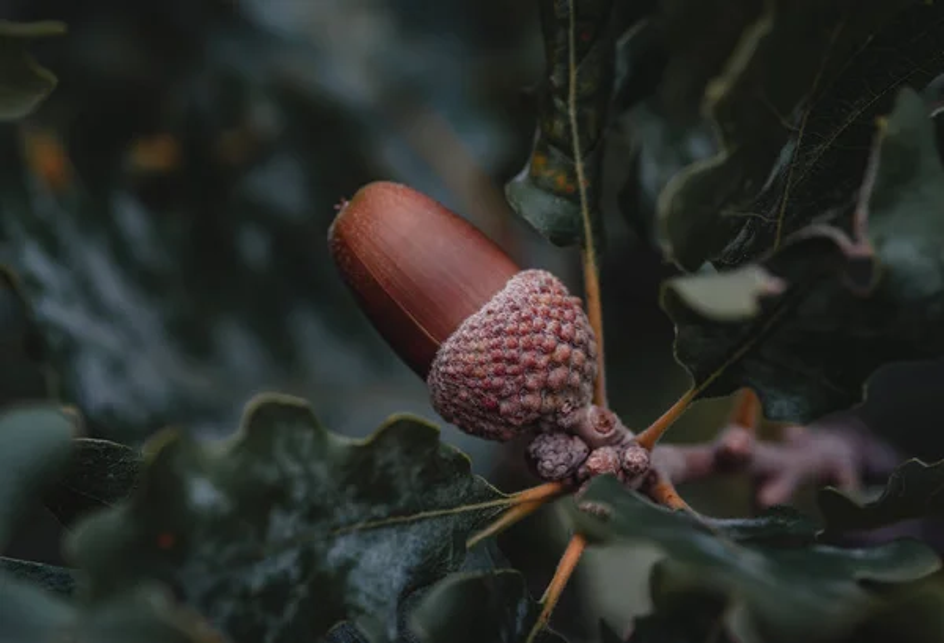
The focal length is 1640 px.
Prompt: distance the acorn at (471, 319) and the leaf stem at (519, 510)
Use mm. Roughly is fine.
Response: 17 millimeters.

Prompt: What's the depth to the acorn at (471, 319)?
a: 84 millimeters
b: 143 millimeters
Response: b

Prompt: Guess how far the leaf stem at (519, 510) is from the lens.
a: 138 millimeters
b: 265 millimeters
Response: a

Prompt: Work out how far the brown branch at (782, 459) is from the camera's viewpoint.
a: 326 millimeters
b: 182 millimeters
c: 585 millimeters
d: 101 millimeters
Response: b

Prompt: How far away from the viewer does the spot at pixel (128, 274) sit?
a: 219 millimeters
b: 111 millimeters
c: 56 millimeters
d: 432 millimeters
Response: a

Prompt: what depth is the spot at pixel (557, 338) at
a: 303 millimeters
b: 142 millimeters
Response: b

